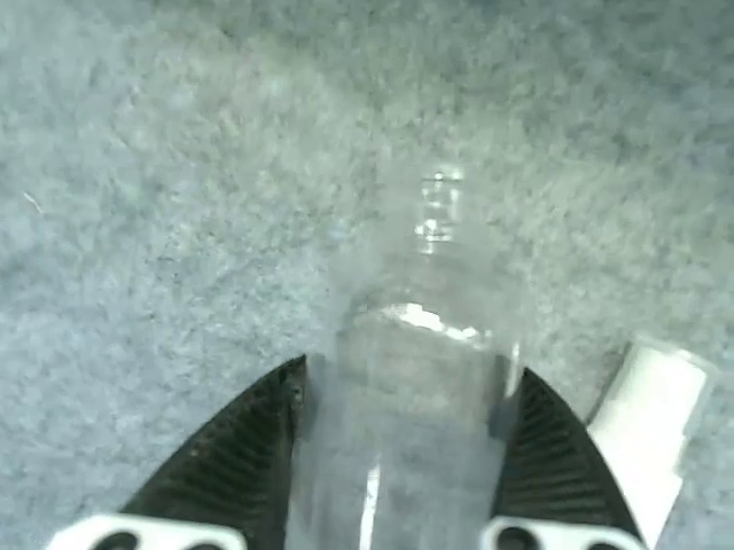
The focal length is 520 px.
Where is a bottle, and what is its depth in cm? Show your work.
Position in the image: (408, 411)
Edges: (335, 353), (518, 385)
Apparent size = √((518 - 335)² + (385 - 353)²) = 186 px
Real size ≈ 4.2 cm
Distance = focal length × real size / apparent size = 520 × 4.2 / 186 = 11.7 cm
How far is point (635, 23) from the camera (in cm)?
12.0
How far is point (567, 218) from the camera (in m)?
0.122
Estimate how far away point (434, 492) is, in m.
0.124
